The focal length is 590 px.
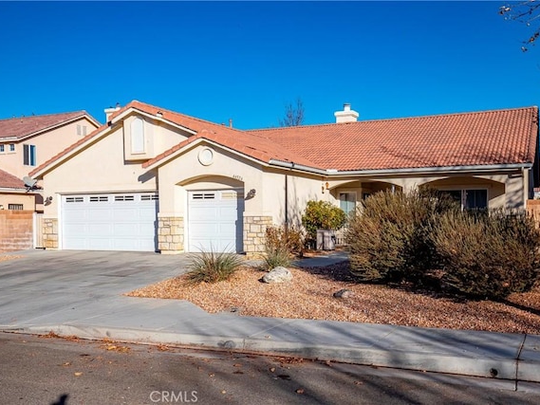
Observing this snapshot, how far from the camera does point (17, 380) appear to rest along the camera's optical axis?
6999mm

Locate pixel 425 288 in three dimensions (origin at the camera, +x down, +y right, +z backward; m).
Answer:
(1.71, 3.07, -11.65)

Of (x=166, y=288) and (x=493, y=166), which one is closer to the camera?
(x=166, y=288)

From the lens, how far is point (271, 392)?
21.2 ft

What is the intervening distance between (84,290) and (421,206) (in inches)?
313

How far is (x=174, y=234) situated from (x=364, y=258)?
9406 mm

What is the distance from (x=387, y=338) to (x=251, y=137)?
16957 millimetres

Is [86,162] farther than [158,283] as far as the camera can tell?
Yes

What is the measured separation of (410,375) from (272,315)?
3636 millimetres

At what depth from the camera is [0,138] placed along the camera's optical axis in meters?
32.9

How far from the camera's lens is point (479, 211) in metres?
12.4

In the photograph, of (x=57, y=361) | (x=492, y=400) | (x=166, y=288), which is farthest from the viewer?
(x=166, y=288)

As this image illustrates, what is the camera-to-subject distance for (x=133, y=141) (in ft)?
71.2

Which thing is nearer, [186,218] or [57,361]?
[57,361]

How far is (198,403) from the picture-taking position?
240 inches

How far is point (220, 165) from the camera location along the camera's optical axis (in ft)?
63.3

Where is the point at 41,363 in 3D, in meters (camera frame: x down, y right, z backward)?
(2.14, -3.03, -7.86)

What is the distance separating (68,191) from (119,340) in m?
14.9

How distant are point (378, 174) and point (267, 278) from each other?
33.5ft

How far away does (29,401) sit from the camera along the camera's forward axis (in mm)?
6194

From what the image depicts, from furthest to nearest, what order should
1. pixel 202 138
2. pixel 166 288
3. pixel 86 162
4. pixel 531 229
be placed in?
pixel 86 162
pixel 202 138
pixel 166 288
pixel 531 229

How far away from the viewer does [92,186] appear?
22639 mm

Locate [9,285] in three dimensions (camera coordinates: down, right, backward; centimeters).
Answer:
(214, -673, -1536)
